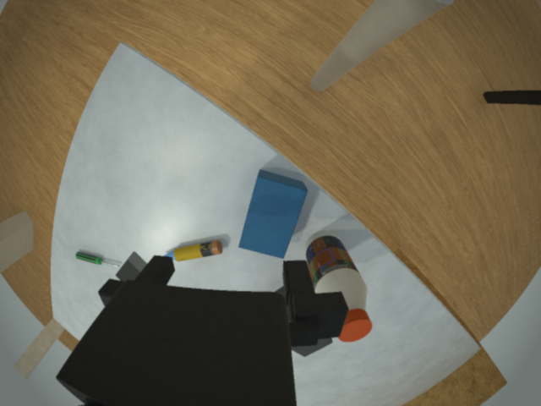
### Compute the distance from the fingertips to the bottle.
4.2 inches, roughly.

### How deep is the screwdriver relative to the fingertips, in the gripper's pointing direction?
5.3 inches from the fingertips.

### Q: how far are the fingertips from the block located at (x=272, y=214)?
About 4.1 inches straight-line.

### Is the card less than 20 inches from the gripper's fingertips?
yes

